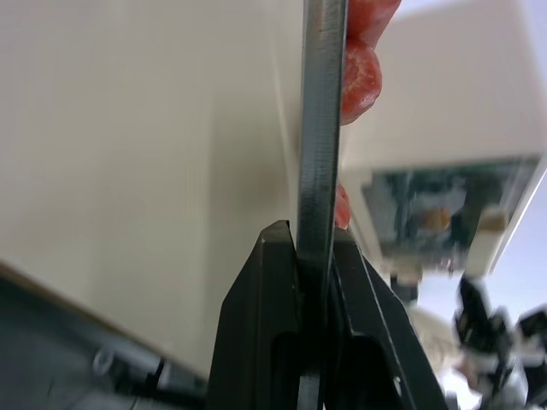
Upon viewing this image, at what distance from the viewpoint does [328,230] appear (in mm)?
64

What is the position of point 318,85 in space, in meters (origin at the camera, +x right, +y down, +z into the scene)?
(0.008, -0.022, 0.061)

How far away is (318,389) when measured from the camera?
0.066 metres

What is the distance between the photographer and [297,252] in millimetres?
67

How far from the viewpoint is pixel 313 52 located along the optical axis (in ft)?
0.198

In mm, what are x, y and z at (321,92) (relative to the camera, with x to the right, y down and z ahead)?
(9, -21, 61)

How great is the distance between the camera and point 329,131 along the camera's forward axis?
0.061 m

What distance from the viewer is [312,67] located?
0.200ft

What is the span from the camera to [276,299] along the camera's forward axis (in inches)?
2.40

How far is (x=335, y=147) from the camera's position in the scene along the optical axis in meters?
0.061

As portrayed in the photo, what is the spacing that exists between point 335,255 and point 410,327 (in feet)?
0.066

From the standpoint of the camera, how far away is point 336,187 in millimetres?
62

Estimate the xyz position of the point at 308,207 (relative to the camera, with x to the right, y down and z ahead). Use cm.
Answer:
(0.7, 0.0, 6.3)

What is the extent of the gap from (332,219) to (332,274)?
0.012 meters
